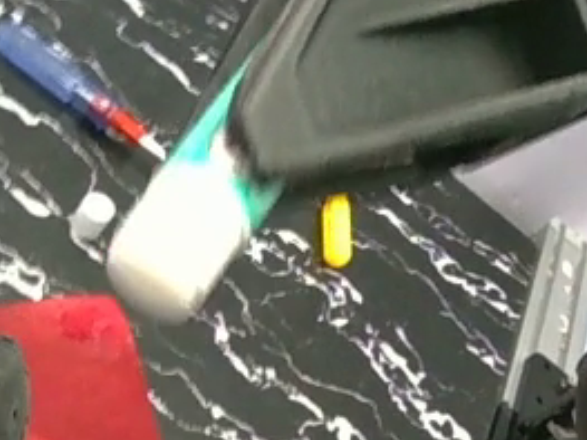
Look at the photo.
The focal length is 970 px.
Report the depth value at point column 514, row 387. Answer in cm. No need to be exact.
73 centimeters.
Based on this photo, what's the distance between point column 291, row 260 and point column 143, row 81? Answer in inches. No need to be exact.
7 inches.
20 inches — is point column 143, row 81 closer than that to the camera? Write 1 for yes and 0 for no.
0
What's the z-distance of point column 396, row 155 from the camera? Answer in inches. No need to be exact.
7 inches.
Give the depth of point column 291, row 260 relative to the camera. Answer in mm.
683 millimeters.
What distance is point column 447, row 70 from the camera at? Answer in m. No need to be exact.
0.19 meters.
